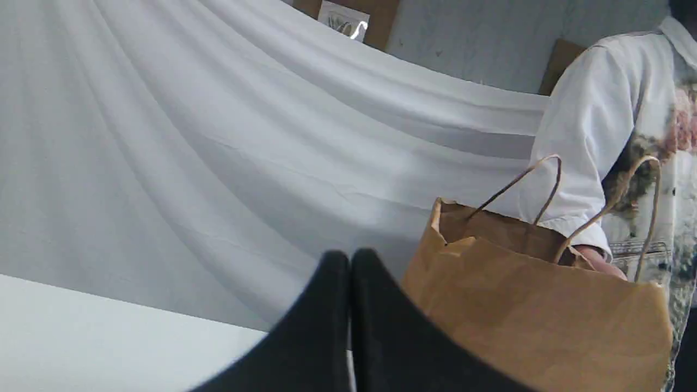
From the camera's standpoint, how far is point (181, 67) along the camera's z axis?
3.963 ft

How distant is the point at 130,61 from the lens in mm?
1194

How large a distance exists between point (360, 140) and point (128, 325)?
809mm

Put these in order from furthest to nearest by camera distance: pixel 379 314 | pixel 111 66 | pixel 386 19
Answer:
pixel 386 19 > pixel 111 66 > pixel 379 314

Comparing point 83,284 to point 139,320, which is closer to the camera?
point 139,320

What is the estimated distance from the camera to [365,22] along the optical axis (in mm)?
3596

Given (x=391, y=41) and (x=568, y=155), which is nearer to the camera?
(x=568, y=155)

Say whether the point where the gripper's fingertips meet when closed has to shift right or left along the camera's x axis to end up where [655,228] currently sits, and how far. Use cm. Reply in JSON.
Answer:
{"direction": "right", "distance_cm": 50.0}

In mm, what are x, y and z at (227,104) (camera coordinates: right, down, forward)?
(-291, -159, 1243)

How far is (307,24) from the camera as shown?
122.5 centimetres

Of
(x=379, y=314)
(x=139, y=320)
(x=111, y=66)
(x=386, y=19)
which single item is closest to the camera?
(x=379, y=314)

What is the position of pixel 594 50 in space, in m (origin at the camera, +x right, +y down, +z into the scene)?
(0.409, -0.190, 0.804)

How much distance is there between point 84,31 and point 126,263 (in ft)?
1.883

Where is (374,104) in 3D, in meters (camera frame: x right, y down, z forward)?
(0.085, -0.165, 1.291)

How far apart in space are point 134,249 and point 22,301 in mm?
664

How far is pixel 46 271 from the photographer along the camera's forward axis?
122.1 cm

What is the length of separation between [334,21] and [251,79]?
2.485m

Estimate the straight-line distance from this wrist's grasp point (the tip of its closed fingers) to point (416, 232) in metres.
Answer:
1.209

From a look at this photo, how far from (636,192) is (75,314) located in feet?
2.777

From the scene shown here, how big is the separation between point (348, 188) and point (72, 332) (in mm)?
807

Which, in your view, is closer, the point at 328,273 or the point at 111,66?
the point at 328,273

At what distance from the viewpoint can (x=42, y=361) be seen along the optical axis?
0.509 metres

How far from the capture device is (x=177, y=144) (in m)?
1.249

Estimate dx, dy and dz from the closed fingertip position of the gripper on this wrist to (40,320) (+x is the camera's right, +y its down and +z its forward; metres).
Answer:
(-0.356, 0.150, 0.457)

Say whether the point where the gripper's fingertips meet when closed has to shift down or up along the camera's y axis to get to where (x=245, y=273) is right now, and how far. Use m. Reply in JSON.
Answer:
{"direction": "down", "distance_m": 0.252}

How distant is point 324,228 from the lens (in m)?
1.293

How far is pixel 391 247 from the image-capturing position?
130.2 cm
